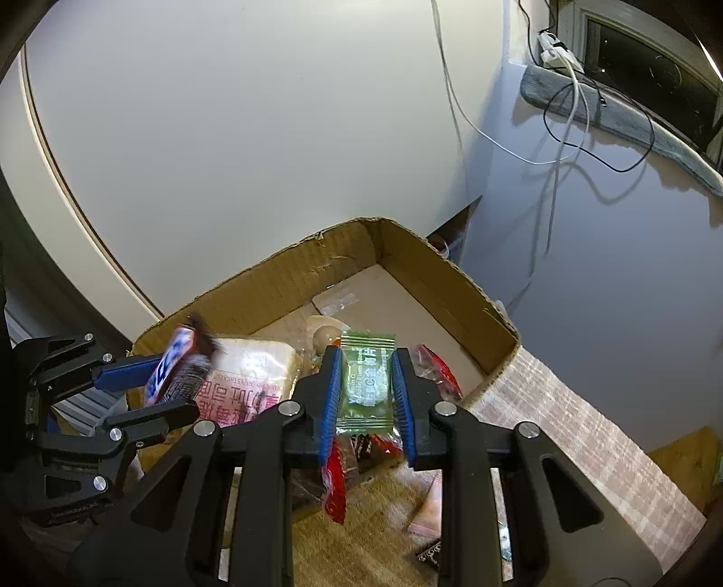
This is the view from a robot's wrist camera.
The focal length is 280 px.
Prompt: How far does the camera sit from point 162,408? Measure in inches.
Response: 3.9in

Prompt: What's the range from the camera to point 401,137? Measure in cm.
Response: 31.6cm

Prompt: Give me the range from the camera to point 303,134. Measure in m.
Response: 0.228m

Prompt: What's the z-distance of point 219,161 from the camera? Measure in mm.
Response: 189mm

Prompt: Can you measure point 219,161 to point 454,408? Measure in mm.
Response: 229mm

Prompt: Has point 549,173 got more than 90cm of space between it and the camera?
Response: Nope

